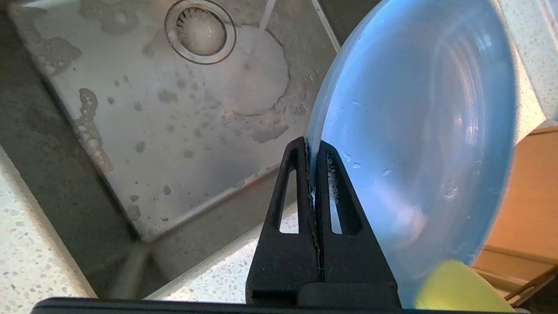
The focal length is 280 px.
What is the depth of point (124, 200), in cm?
39.9
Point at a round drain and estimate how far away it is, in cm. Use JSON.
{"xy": [200, 31], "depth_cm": 46.6}
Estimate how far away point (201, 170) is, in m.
0.448
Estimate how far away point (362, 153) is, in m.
0.167
